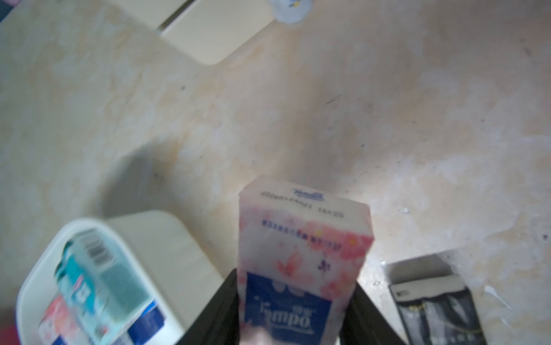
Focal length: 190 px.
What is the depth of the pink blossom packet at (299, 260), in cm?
6.1
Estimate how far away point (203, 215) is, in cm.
19.2
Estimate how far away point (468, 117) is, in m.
0.133
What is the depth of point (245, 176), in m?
0.178
